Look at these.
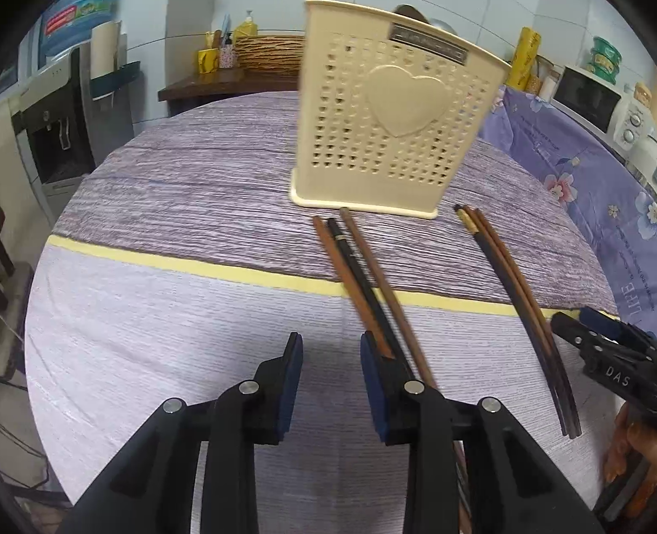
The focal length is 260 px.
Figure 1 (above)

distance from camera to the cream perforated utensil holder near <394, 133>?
Roughly 15.5 cm.
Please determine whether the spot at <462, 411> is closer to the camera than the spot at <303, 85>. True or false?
true
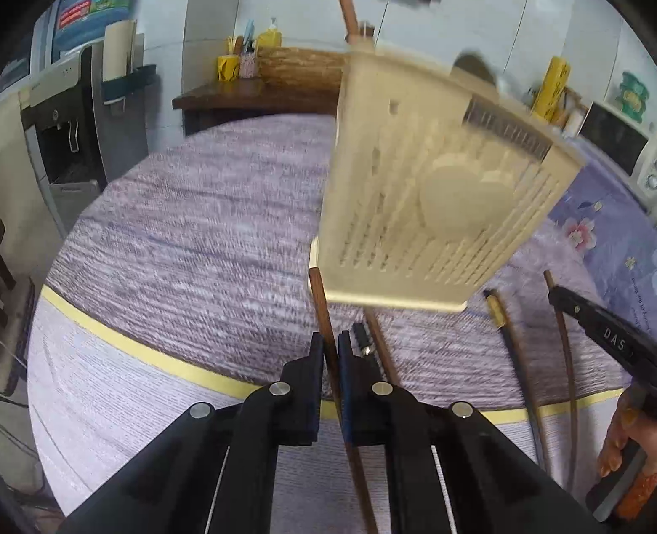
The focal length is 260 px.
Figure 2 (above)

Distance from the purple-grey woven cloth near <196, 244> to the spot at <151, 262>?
That's roughly 4.2 cm.
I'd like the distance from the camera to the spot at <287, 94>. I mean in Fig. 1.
It's roughly 43.8 cm from the lens.
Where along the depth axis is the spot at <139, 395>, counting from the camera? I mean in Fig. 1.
Approximately 9.4 cm.
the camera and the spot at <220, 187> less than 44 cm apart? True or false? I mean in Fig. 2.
true
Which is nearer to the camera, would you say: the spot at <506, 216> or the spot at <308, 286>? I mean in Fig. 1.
It looks like the spot at <308, 286> is nearer.
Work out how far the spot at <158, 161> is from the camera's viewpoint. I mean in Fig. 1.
I'd estimate 22.8 cm.
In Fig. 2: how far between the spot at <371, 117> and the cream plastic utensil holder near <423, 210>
Looks like 5.4 cm.
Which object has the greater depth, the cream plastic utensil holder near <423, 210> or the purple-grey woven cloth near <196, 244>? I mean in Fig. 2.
My answer is the purple-grey woven cloth.
